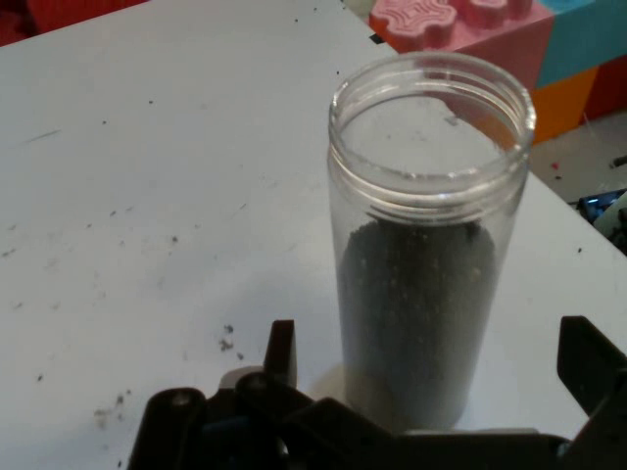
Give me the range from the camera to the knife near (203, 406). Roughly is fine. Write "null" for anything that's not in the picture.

null

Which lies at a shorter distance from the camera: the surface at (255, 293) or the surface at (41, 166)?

The surface at (255, 293).

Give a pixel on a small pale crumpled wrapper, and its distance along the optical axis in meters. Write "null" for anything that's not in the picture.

null

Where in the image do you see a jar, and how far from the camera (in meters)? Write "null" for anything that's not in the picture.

(427, 244), 0.19 m

